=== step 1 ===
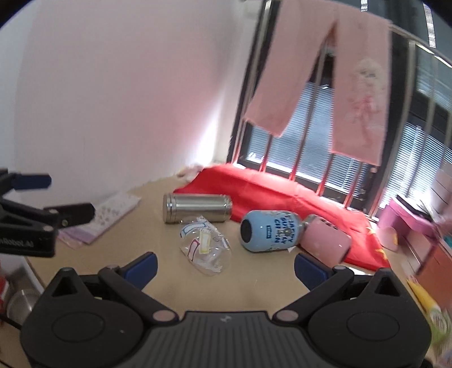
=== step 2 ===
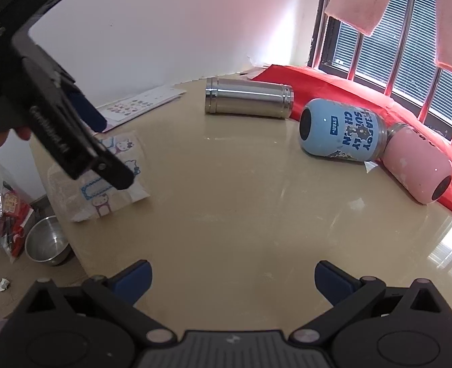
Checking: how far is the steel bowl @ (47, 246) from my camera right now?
Looks like 33.8 inches.

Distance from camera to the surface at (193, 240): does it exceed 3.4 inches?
yes

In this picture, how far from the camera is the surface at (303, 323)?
6.3 inches from the camera.

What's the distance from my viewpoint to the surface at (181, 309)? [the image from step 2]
Approximately 6.5 inches.

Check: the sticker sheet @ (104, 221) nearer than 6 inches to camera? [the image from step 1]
no

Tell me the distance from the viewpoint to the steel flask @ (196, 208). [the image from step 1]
Looks like 17.6 inches.

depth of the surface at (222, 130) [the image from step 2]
Maybe 15.0 inches.

